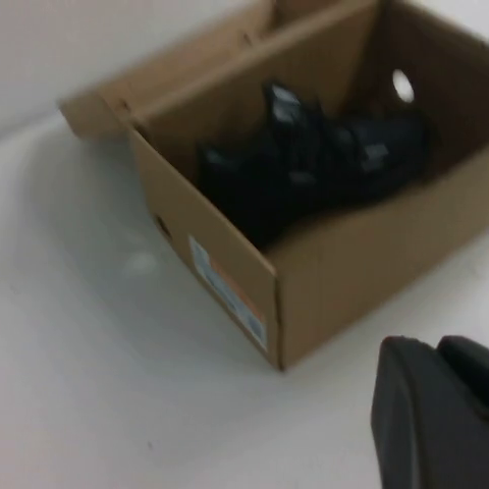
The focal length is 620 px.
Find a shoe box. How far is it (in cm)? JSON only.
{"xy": [368, 55], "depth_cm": 66.3}
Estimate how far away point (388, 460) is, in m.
0.102
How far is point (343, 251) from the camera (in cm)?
44.5
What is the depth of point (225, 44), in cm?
78.0
